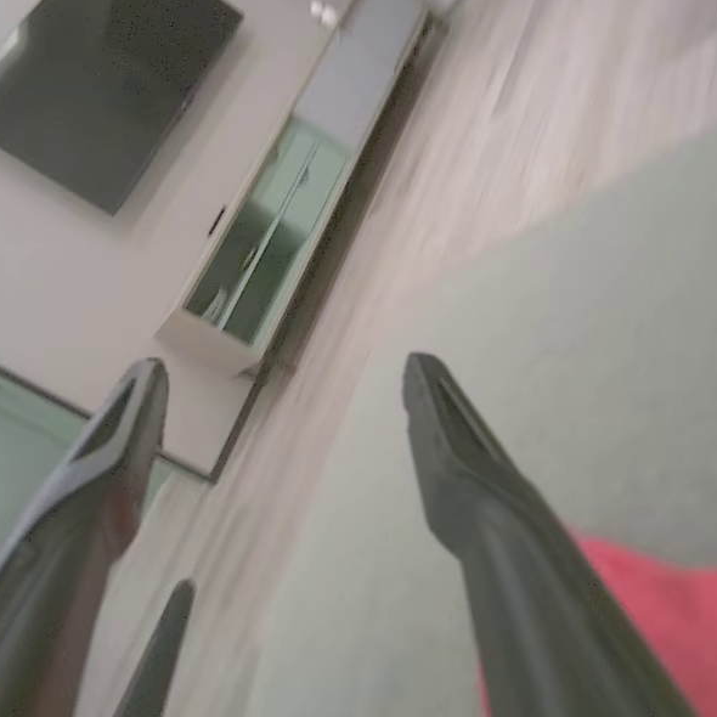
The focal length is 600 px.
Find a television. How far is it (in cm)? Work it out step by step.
Pixel: (79, 92)
Endpoints: (27, 17), (179, 116)
Span in pixels = √((179 - 27)² + (116 - 17)²) = 181 px
True span ≈ 73.0 cm
Distance = focal length × true span / span in pixels = 600 × 73.0 / 181 = 242.0 cm
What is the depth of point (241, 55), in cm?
288.9
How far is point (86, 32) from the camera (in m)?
2.540
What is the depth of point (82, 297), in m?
2.372
